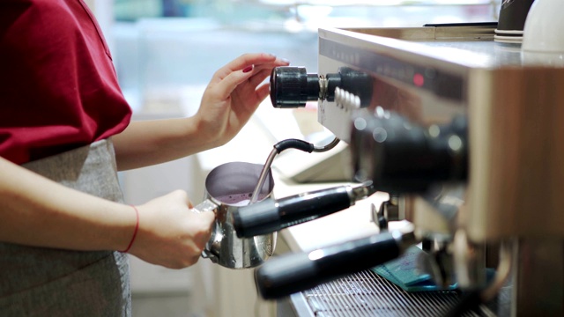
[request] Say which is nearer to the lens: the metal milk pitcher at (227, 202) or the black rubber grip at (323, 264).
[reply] The black rubber grip
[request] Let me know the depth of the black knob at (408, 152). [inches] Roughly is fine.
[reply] ~33 in
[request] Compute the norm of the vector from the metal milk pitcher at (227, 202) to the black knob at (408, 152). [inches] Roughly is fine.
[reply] ~15 in
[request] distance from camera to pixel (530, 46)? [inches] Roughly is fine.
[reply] ~39 in
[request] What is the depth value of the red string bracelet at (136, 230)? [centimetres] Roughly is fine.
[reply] ~117 cm
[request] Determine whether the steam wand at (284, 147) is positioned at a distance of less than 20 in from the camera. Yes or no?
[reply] No
